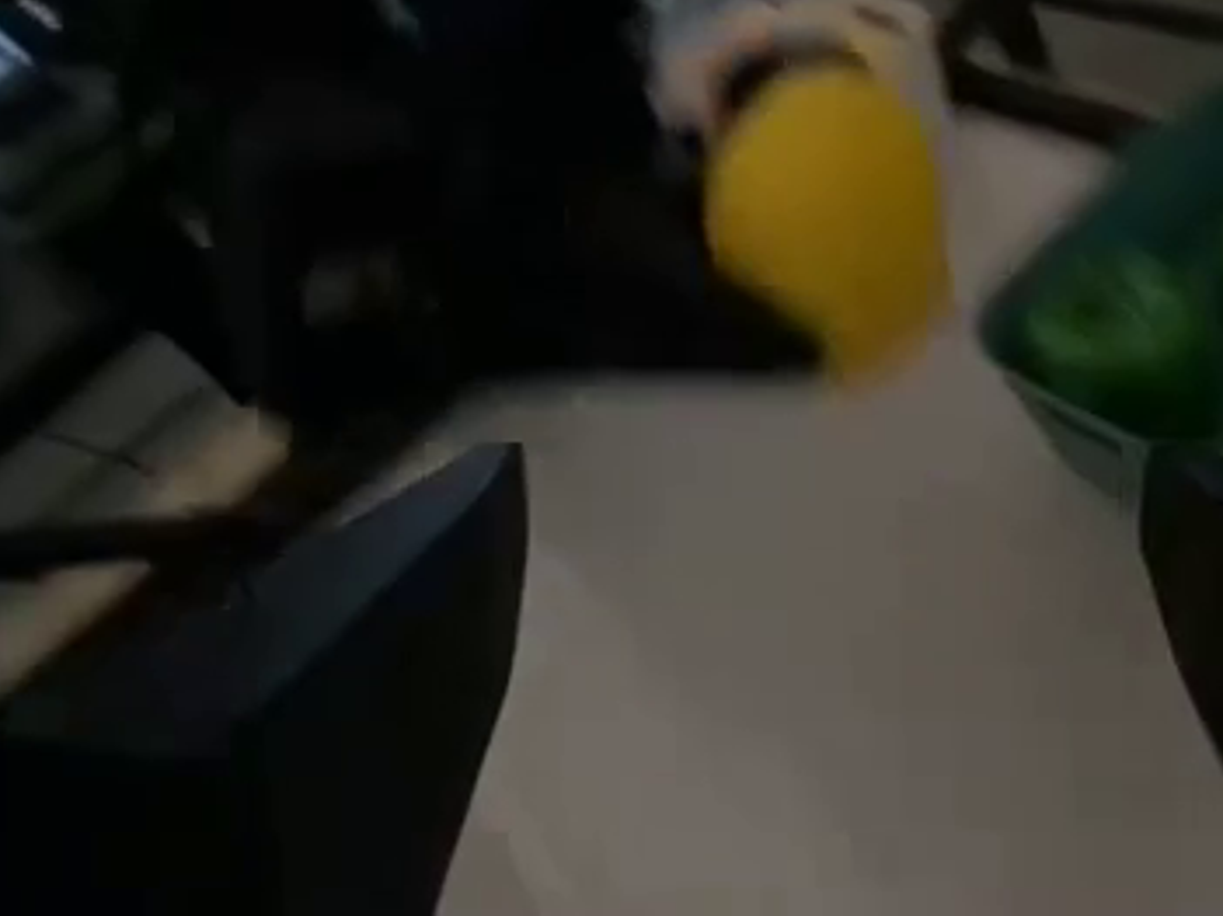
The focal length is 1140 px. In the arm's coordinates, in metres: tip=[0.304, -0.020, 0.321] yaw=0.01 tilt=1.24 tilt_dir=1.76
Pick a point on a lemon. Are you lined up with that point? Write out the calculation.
Lemon: pixel (831, 203)
Where the gripper would land if lowered straight down: below the image
Gap right in the image ≈ -0.015 m
Gap up in the image ≈ 0.103 m
Image right, in the arm's axes = (cos(yaw), sin(yaw)) = (cos(0.01), sin(0.01)) = (1.000, 0.010)
Image up, in the arm's axes = (-sin(yaw), cos(yaw)) = (-0.010, 1.000)
Move = gap right * image right + gap up * image up = -0.015 * (1.000, 0.010) + 0.103 * (-0.010, 1.000) = (-0.016, 0.103) m
New position = tip + move = (0.304, -0.020) + (-0.016, 0.103) = (0.288, 0.083) m
Distance to move = sqrt((-0.016)^2 + 0.103^2) = 0.104 m
Lined up (within 0.02 m)? 0.104 >= 0.02, so no
